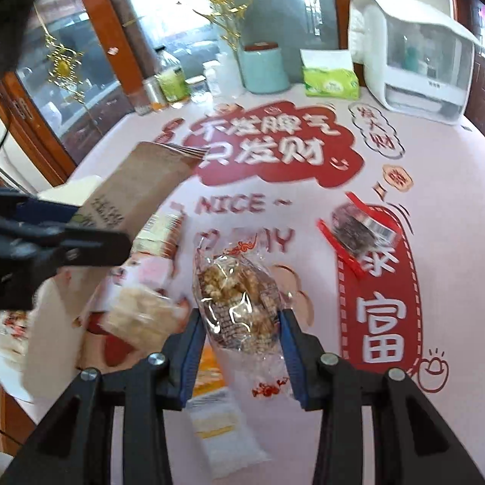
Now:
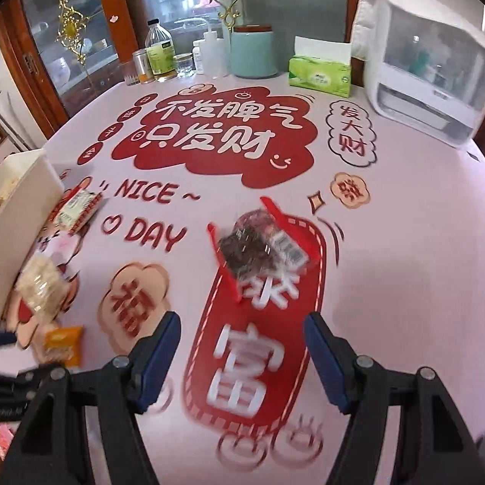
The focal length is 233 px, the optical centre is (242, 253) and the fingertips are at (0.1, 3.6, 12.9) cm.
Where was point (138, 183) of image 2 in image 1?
[219, 199]
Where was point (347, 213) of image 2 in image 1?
[404, 196]
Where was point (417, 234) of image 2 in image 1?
[452, 201]
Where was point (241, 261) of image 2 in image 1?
[362, 242]
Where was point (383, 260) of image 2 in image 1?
[438, 224]
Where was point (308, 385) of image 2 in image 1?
[426, 324]
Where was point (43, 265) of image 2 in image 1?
[139, 295]
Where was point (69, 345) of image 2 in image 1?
[209, 367]
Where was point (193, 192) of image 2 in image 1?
[281, 198]
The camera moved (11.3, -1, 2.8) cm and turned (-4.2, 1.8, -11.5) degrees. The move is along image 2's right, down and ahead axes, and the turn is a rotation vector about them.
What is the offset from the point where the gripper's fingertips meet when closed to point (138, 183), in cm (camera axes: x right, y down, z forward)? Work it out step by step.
In image 1: (219, 199)
Lens distortion: too large to triangulate
Depth ≈ 27.3 cm
Right of the camera ≈ -13.5 cm
Down from the camera ≈ -9.1 cm
Offset = (right, down, depth) - fingertips = (-13.5, -9.1, 27.3) - (0.1, 3.6, 12.9) = (-13.6, -12.7, 14.4) cm
Between the fingers? no
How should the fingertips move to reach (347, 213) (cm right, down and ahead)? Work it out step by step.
In image 1: (404, 196)
Lens distortion: too large to triangulate
Depth ≈ 22.8 cm
Right of the camera ≈ 11.2 cm
Down from the camera ≈ -4.3 cm
Offset = (right, down, depth) - fingertips = (11.2, -4.3, 22.8) - (0.1, 3.6, 12.9) = (11.1, -7.9, 9.9) cm
Between the fingers? no
